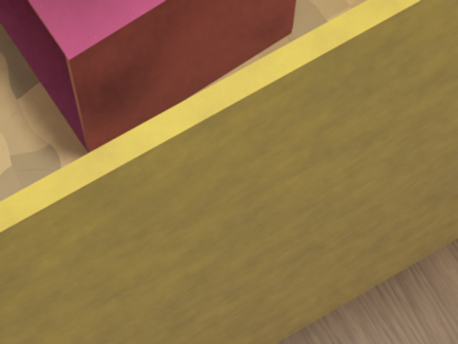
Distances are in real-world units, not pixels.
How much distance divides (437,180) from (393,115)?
0.404m

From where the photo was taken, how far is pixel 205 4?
5.065 ft

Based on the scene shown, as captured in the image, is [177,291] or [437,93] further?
[177,291]

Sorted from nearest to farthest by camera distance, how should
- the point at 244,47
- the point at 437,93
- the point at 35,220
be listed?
the point at 35,220 → the point at 437,93 → the point at 244,47

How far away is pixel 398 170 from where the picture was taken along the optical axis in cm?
180.8

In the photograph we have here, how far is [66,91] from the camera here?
1.743m

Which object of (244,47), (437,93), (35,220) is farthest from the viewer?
(244,47)

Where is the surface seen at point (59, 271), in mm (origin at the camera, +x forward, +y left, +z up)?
(1435, 140, -82)

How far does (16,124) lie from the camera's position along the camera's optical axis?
1739mm

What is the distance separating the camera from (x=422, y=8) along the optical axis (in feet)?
4.355

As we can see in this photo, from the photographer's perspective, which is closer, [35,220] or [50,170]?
[35,220]

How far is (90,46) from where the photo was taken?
4.800ft

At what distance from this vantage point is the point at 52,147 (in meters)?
1.733

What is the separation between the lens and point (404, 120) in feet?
5.323

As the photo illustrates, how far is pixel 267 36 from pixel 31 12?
0.243 meters

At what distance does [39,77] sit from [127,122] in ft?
0.371

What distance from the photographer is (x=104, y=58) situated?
59.30 inches

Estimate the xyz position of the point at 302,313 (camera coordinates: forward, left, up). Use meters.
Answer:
(2.275, -0.096, -0.185)

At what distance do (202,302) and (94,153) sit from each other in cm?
62.0

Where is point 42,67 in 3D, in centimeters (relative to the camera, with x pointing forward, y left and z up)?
(175.0, 18.7, 10.5)

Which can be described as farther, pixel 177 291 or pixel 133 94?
pixel 177 291

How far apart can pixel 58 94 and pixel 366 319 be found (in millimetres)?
790

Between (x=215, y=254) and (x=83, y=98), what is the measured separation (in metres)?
0.227
